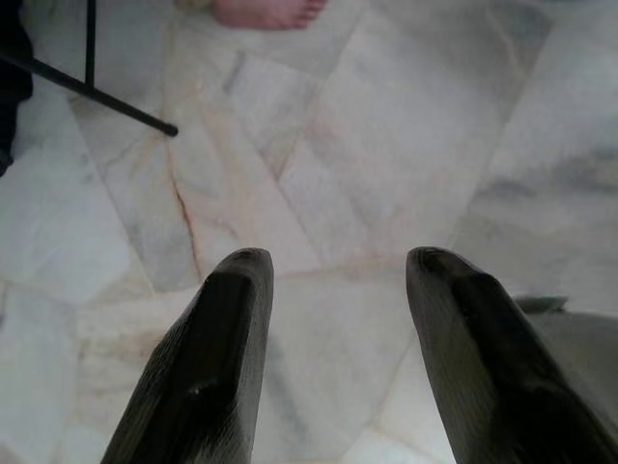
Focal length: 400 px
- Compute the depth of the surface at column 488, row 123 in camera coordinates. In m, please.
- 0.665 m, roughly.
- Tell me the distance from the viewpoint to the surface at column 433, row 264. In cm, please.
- It's 8.6 cm away.
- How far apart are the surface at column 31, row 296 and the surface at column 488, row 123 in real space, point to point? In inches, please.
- That's roughly 38.2 in.
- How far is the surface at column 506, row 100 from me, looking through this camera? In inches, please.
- The depth is 26.4 in.
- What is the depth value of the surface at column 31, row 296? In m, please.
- Its depth is about 0.841 m.
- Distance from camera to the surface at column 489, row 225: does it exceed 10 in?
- yes
